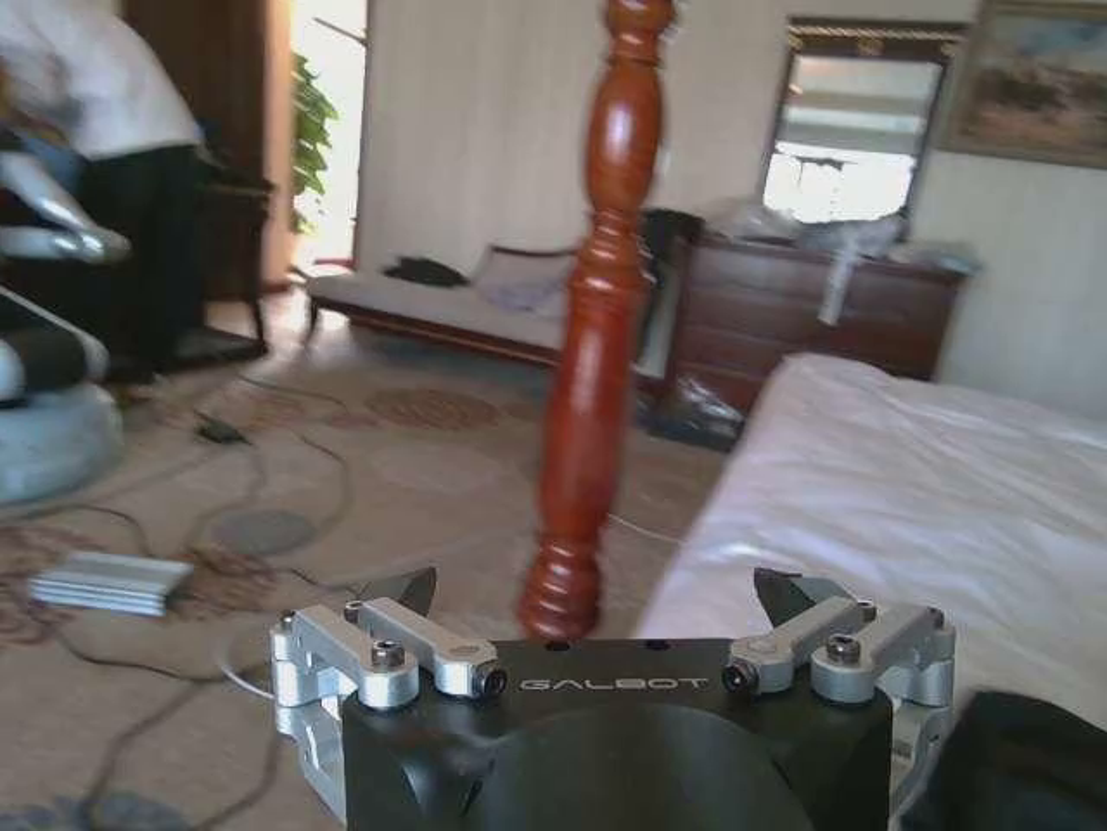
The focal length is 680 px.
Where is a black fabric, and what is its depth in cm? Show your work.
Location: (144, 302)
Edge pixels: (139, 153), (142, 361)
Size in pixels = √((142 - 139)² + (361 - 153)²) = 208 px
True size ≈ 78.0 cm
Depth = focal length · true size / size in pixels = 680 · 78.0 / 208 = 255.0 cm
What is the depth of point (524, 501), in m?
2.157
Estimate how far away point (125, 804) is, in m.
0.962
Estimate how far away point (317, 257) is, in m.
5.523
